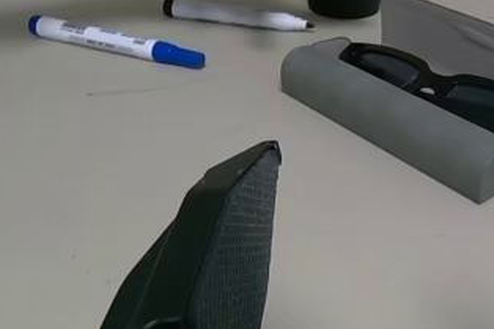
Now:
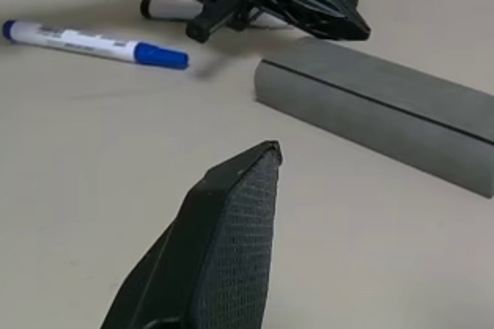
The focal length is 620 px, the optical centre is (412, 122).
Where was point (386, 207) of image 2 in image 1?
[386, 213]
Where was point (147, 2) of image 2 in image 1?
[170, 1]
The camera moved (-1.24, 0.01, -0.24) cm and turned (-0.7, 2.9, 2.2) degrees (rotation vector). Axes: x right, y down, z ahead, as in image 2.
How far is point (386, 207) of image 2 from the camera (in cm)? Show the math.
In image 1: (386, 213)
Lens distortion: small
Without the rotation = (386, 213) rotated by (0.7, -2.9, -2.2) degrees = (358, 207)
Shift in x = 358 − 386 = -28 px
Pixels from centre = 358 − 412 = -54 px
Depth = (focal length × move right − pixels from centre × move ahead) ÷ shift = (620 × (-1.24) − (-54) × (-0.24)) ÷ (-28) = (-768.8 − 12.96) ÷ (-28) = -781.76 ÷ (-28) = 27.9 cm
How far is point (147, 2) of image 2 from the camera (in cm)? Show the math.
In image 1: (170, 1)
Lens distortion: small
Without the rotation = (170, 1) rotated by (0.7, -2.9, -2.2) degrees = (128, 1)
Shift in x = 128 − 147 = -19 px
Pixels from centre = 128 − 412 = -284 px
Depth = (focal length × move right − pixels from centre × move ahead) ÷ shift = (620 × (-1.24) − (-284) × (-0.24)) ÷ (-19) = (-768.8 − 68.16) ÷ (-19) = -836.96 ÷ (-19) = 44.1 cm
